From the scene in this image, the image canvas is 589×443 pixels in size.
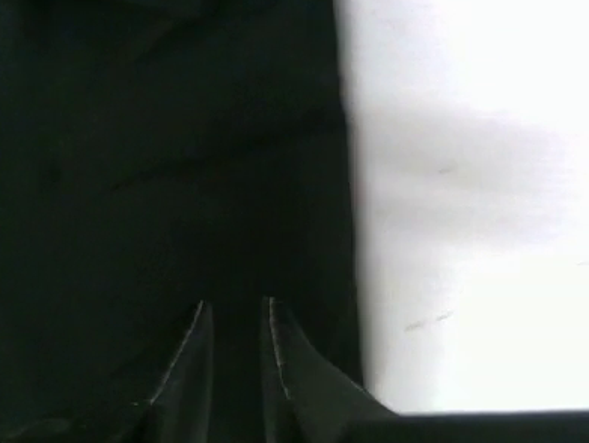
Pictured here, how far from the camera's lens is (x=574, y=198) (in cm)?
20.6

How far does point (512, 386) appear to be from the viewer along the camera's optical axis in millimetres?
230

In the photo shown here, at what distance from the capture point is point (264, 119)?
0.770ft

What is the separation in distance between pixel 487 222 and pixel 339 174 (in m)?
0.06

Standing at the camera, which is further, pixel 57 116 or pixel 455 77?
pixel 57 116

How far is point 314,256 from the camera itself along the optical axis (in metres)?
0.24

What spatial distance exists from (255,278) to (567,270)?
0.12 meters

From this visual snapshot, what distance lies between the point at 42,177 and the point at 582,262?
233 mm

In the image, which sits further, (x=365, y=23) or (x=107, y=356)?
(x=107, y=356)

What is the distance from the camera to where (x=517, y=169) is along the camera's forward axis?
0.694 feet

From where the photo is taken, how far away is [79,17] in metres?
0.26

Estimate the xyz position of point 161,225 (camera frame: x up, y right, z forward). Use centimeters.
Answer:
(-0.2, -5.8, 26.0)

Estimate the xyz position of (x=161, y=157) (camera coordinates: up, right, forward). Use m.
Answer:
(0.027, -0.057, 0.252)

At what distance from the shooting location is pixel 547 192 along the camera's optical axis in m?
0.21

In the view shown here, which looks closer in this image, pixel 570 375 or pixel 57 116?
pixel 570 375

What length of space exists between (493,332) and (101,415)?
0.594 ft

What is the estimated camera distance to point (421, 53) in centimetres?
21.5

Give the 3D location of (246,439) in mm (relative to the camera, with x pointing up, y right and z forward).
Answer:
(-99, -22, 267)

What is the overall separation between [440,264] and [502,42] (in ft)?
0.27

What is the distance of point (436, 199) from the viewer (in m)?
0.23

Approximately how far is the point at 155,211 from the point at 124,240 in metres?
0.02
